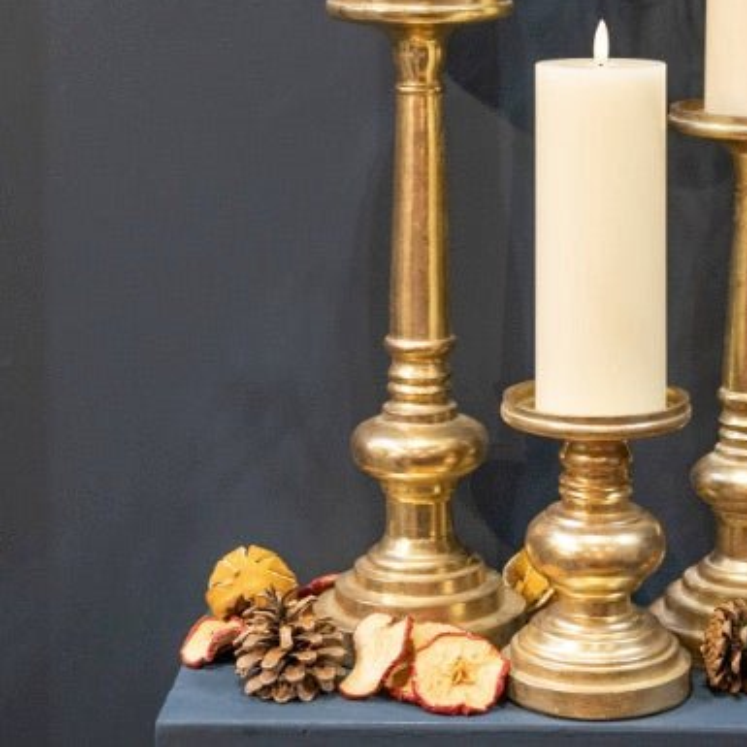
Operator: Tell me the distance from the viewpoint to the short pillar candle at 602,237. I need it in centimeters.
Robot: 175.8 cm
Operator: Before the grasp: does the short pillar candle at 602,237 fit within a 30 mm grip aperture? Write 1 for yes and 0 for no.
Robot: 0
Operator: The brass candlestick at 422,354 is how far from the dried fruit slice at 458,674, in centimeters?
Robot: 20.5 cm
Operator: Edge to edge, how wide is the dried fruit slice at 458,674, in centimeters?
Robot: 5.6 cm
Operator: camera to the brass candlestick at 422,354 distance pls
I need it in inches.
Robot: 74.5 in
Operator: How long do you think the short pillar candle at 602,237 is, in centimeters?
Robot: 21.9 cm
